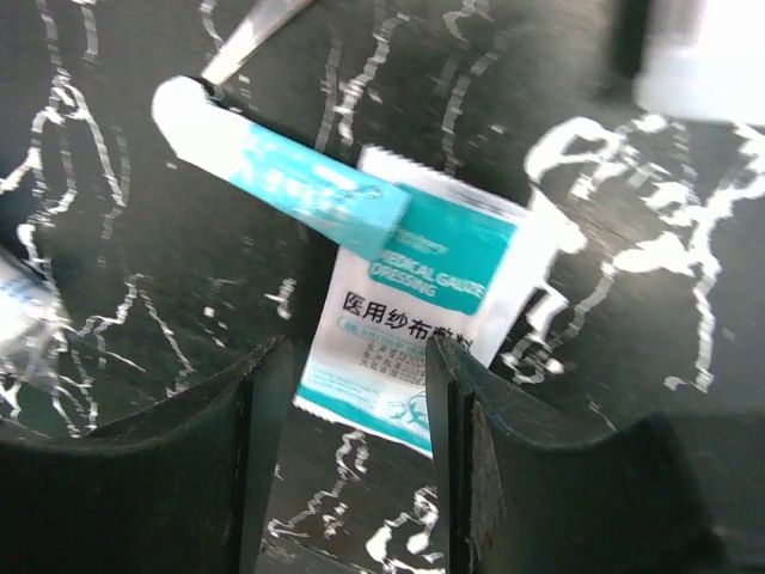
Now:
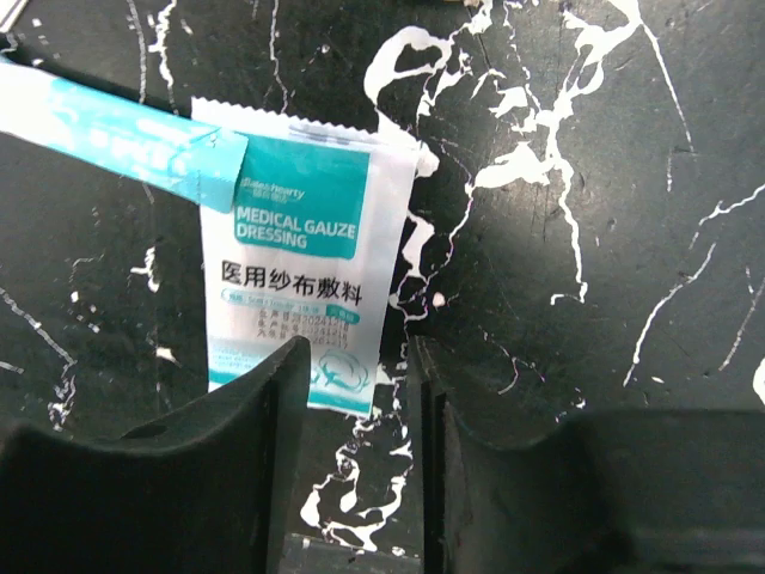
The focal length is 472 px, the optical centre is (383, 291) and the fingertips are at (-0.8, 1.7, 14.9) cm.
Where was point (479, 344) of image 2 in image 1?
[585, 413]
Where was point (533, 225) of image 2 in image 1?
[665, 311]
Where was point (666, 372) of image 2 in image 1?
out of view
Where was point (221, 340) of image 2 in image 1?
[322, 361]
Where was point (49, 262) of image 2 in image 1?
[194, 279]
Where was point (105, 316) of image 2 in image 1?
[231, 333]
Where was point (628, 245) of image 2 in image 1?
[764, 345]
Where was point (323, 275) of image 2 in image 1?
[440, 324]
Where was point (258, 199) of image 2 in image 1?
[401, 244]
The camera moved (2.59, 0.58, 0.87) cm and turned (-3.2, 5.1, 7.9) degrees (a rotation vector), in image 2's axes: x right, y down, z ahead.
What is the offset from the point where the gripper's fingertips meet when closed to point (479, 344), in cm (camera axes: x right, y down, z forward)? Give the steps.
Match in image 1: (585, 413)
Lens distortion: small
Without the rotation = (585, 413) rotated by (3.2, -5.1, -7.9) degrees = (547, 357)
Parallax in x = 547 - 479 = 68 px
Pixels from centre = 547 - 383 = 164 px
Depth = (focal length · move right - pixels from centre · move ahead) / parallax = (472 · 2.59 - 164 · 0.87) / 68 = (1222.48 - 142.68) / 68 = 1079.8 / 68 = 15.9 cm
Right of the camera = (x - centre x) · depth / focal length = (479 - 383) · 15.9 / 472 = 3.2 cm
Down from the camera = (y - centre y) · depth / focal length = (344 - 291) · 15.9 / 472 = 1.8 cm
From the fingertips = (right, down, depth) - fingertips = (3.2, 1.8, 15.9) - (-0.8, 1.7, 14.9) = (4.0, 0.1, 1.0) cm
Between the fingers? maybe
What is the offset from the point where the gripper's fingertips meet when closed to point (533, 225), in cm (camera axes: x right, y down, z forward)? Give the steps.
Match in image 1: (665, 311)
Lens distortion: small
Without the rotation = (665, 311) rotated by (3.2, -5.1, -7.9) degrees = (609, 250)
Parallax in x = 609 - 533 = 76 px
Pixels from centre = 609 - 383 = 226 px
Depth = (focal length · move right - pixels from centre · move ahead) / parallax = (472 · 2.59 - 226 · 0.87) / 76 = (1222.48 - 196.62) / 76 = 1025.86 / 76 = 13.5 cm
Right of the camera = (x - centre x) · depth / focal length = (533 - 383) · 13.5 / 472 = 4.3 cm
Down from the camera = (y - centre y) · depth / focal length = (225 - 291) · 13.5 / 472 = -1.9 cm
From the fingertips = (right, down, depth) - fingertips = (4.3, -1.9, 13.5) - (-0.8, 1.7, 14.9) = (5.1, -3.6, -1.4) cm
Between the fingers? no
